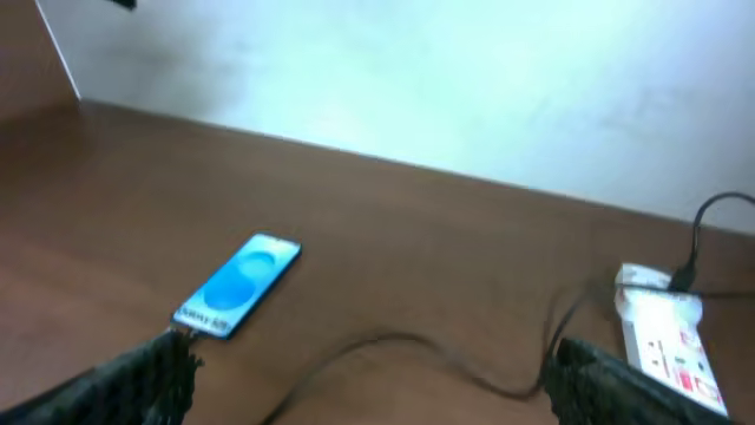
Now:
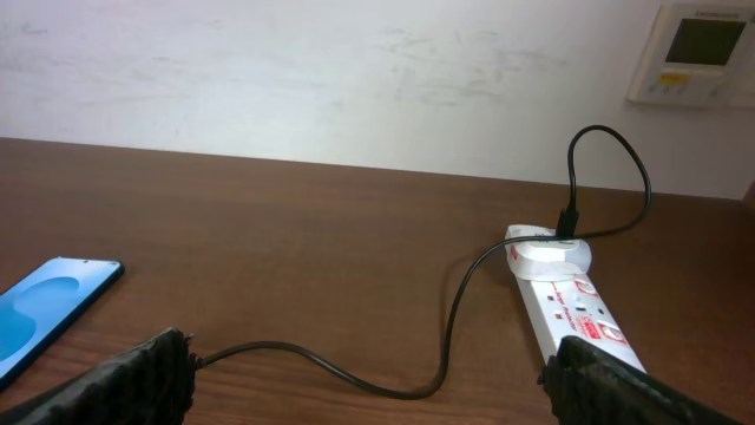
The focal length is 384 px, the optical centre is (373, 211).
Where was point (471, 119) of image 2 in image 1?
[602, 149]
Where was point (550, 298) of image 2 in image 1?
[650, 344]
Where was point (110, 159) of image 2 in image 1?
[280, 151]
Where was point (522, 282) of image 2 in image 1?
[625, 324]
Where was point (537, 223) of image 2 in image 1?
[654, 263]
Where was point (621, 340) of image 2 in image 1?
[715, 398]
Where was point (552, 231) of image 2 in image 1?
[666, 282]
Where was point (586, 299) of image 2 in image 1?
[688, 352]
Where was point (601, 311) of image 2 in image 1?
[701, 366]
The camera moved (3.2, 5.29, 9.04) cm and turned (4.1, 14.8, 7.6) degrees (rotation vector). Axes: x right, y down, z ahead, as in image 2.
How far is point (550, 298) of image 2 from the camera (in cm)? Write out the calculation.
In image 1: (650, 344)
Lens distortion: small
Corrected for the turn = (650, 344) rotated by (-4.1, -14.8, -7.6) degrees = (539, 327)
Shift in y = 327 − 298 = 29 px
Pixels from centre = 327 − 211 = 116 px
Depth = (focal length × move down − pixels from centre × move ahead) ÷ shift = (384 × 5.29 − 116 × 9.04) ÷ 29 = (2031.36 − 1048.64) ÷ 29 = 982.72 ÷ 29 = 33.9 cm
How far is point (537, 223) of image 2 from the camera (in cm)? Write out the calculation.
In image 1: (654, 263)
Lens distortion: small
Corrected for the turn = (654, 263) rotated by (-4.1, -14.8, -7.6) degrees = (530, 255)
Shift in y = 255 − 223 = 32 px
Pixels from centre = 255 − 211 = 44 px
Depth = (focal length × move down − pixels from centre × move ahead) ÷ shift = (384 × 5.29 − 44 × 9.04) ÷ 32 = (2031.36 − 397.76) ÷ 32 = 1633.6 ÷ 32 = 51.0 cm
